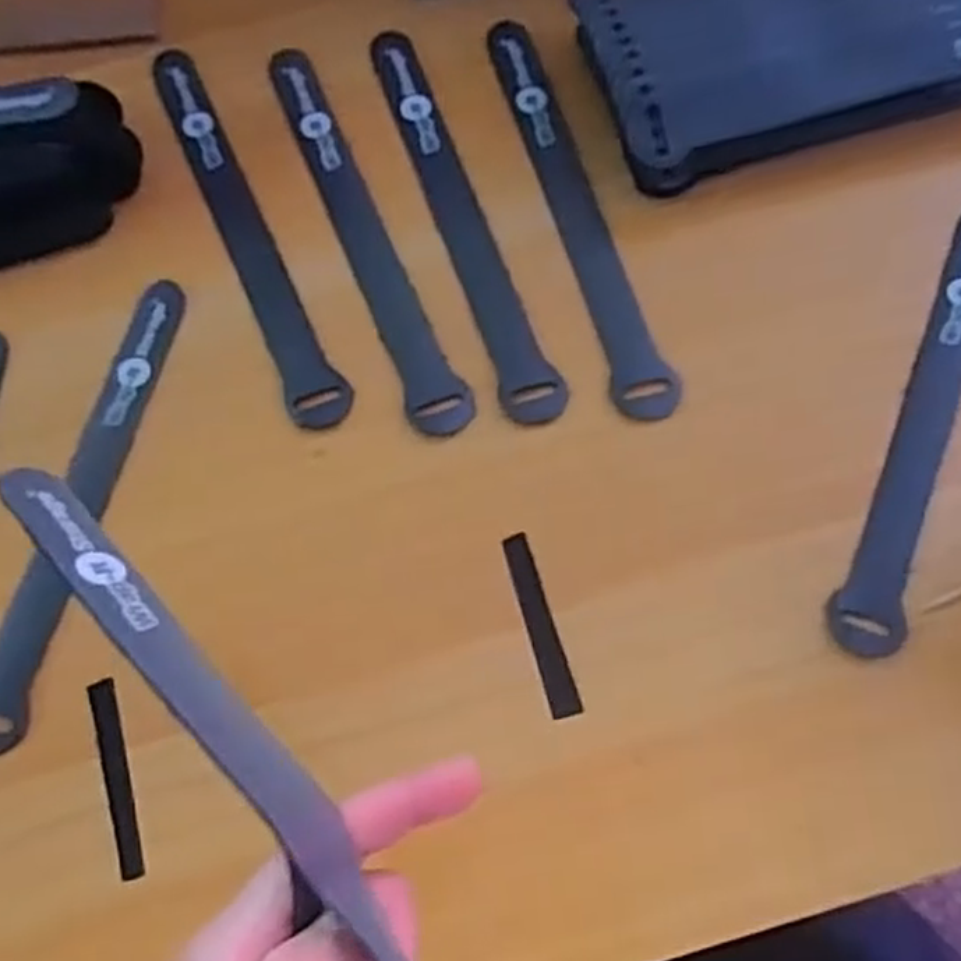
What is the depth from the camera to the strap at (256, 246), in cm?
45.6
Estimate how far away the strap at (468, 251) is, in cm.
45.0
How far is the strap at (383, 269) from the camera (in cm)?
45.1
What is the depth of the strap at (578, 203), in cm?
45.1
